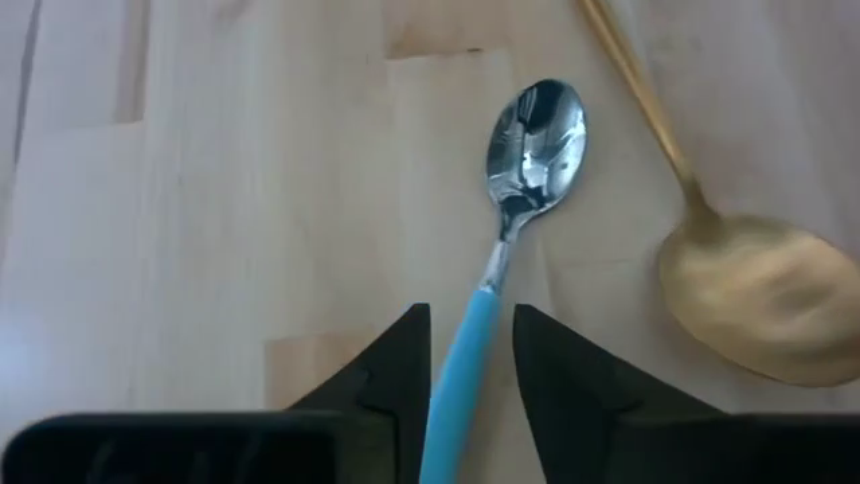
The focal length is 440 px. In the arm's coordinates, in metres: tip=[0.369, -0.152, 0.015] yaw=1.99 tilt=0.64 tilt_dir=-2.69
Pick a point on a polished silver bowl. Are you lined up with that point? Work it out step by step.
Polished silver bowl: at (518, 202)
Where the gripper would land if it went straight down: (471, 327)
Gap right in the picture ≈ 0.016 m
Gap up in the picture ≈ 0.038 m
Picture right, in the arm's axes = (cos(yaw), sin(yaw)) = (cos(1.99), sin(1.99)) = (-0.407, 0.913)
Picture up, in the arm's axes = (-sin(yaw), cos(yaw)) = (-0.913, -0.407)
Move = gap right × picture right + gap up × picture up = 0.016 × (-0.407, 0.913) + 0.038 × (-0.913, -0.407) = (-0.041, -0.001) m
New position = tip + move = (0.369, -0.152) + (-0.041, -0.001) = (0.328, -0.153) m
Length of the move = √((-0.041)² + (-0.001)²) = 0.041 m
Lined up (within 0.02 m)? 0.041 ≥ 0.02, so no
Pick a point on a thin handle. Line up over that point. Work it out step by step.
Thin handle: at (649, 105)
Where the gripper would land if it went straight down: (471, 327)
Gap right in the picture ≈ 0.060 m
Gap up in the picture ≈ 0.072 m
Picture right, in the arm's axes = (cos(yaw), sin(yaw)) = (cos(1.99), sin(1.99)) = (-0.407, 0.913)
Picture up, in the arm's axes = (-sin(yaw), cos(yaw)) = (-0.913, -0.407)
Move = gap right × picture right + gap up × picture up = 0.060 × (-0.407, 0.913) + 0.072 × (-0.913, -0.407) = (-0.090, 0.025) m
New position = tip + move = (0.369, -0.152) + (-0.090, 0.025) = (0.279, -0.127) m
Length of the move = √((-0.090)² + 0.025²) = 0.093 m
Lined up to begin with (within 0.02 m)? 0.093 ≥ 0.02, so no
